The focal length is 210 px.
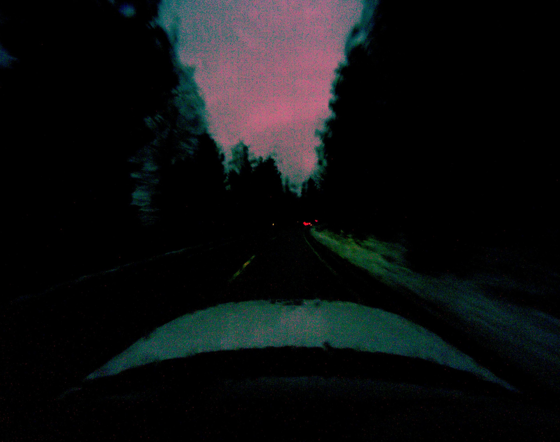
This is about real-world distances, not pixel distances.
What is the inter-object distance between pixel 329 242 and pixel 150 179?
14057mm

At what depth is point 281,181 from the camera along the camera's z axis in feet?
257

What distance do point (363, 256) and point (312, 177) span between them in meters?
30.4

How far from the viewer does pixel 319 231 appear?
2801 centimetres

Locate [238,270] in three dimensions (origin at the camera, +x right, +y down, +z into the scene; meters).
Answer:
(-1.39, 1.54, 6.45)

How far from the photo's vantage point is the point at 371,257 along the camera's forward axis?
8771mm

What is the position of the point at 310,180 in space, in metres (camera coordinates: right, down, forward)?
(4.83, -7.18, 38.66)

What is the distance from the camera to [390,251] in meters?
8.78

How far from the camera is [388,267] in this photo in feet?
21.8

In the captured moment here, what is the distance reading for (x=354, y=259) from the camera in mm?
7586

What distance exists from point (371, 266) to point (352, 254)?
274 cm

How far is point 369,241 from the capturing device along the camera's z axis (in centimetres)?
1164

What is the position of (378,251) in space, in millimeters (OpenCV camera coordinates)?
(4275, 1422, 9481)

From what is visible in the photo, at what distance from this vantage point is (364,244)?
11510mm

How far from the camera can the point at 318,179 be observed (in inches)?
1495
